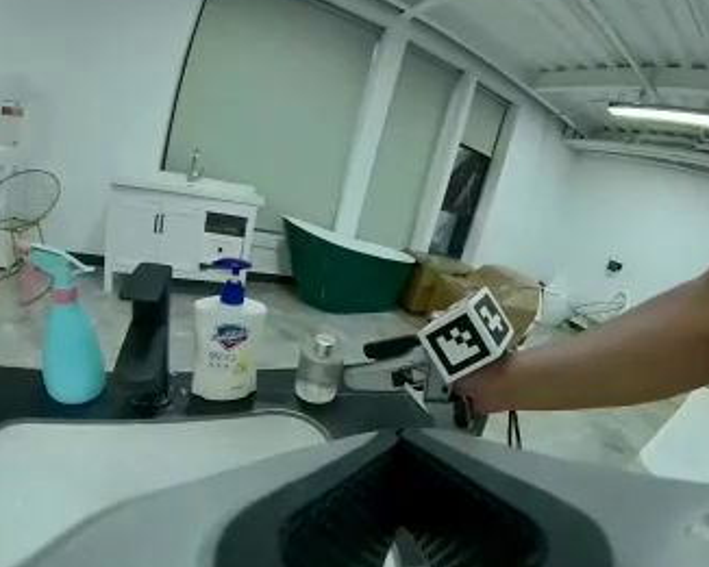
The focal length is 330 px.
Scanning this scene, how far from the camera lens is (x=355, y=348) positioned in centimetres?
226.2

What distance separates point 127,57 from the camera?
1927 millimetres

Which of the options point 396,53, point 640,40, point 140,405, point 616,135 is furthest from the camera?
point 616,135

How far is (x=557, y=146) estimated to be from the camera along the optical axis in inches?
151.92

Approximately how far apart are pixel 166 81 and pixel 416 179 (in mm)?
2530

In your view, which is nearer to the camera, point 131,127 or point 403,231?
point 131,127

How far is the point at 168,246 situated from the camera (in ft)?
6.90

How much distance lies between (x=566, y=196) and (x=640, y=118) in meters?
1.53

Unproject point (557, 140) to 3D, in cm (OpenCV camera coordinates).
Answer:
(279.8, -200.9, 382.1)

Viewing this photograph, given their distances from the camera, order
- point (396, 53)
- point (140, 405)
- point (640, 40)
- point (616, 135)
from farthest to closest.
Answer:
1. point (616, 135)
2. point (396, 53)
3. point (640, 40)
4. point (140, 405)

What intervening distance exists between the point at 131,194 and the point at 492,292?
9.447ft

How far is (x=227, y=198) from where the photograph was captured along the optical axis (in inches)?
84.41

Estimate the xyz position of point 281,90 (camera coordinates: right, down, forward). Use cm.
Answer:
(-64.5, -164.4, 253.7)

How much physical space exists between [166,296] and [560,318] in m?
4.32

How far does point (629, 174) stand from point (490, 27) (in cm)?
265.1

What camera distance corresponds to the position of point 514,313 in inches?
105.54

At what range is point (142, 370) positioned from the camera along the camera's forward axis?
0.28 m

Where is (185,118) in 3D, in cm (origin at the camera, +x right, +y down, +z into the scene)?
(-137.3, -131.2, 234.0)

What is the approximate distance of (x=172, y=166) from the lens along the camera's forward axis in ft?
7.97

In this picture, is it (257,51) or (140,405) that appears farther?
(257,51)

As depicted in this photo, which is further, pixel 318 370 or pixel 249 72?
pixel 249 72

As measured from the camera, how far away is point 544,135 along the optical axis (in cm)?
371.1

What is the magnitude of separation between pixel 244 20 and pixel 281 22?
311mm
